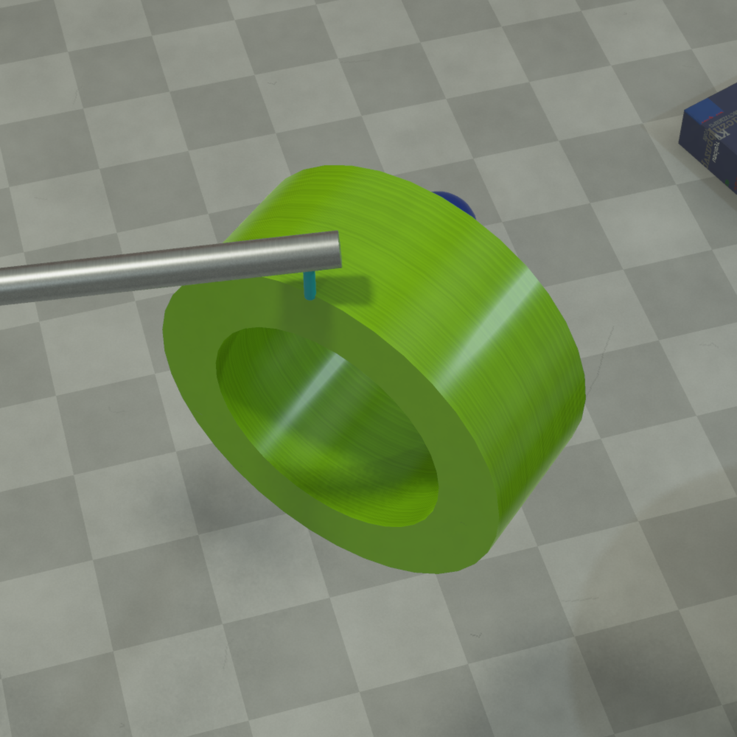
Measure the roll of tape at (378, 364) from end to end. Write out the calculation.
Real size: about 11.0 cm
Edge pixels: (236, 228), (523, 503)
Apparent size = sqrt((523 - 236)^2 + (503 - 228)^2) = 397 px
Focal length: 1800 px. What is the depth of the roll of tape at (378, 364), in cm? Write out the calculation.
Depth = focal length * real size / apparent size = 1800 * 11.0 / 397 = 49.9 cm
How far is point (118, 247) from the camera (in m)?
0.98
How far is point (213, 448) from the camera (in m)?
0.89
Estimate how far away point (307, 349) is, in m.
0.55
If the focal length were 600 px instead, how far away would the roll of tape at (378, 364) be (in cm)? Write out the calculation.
Depth = focal length * real size / apparent size = 600 * 11.0 / 397 = 16.6 cm
